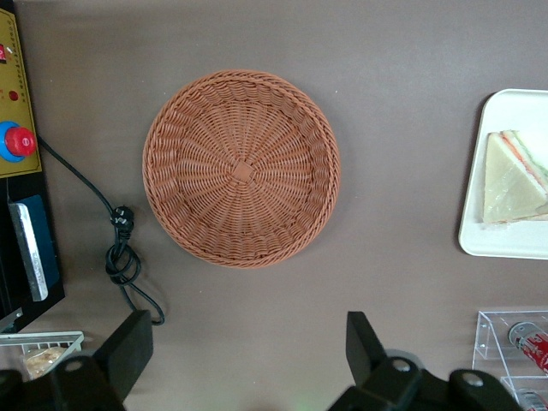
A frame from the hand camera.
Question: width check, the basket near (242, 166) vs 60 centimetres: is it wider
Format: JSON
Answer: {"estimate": false}

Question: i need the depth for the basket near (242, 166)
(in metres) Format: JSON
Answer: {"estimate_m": 0.523}

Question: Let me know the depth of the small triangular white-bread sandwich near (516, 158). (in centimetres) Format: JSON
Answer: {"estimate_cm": 47.7}

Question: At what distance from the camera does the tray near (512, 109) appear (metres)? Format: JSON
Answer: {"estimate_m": 0.504}

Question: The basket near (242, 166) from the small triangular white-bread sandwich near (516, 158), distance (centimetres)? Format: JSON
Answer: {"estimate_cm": 40.3}

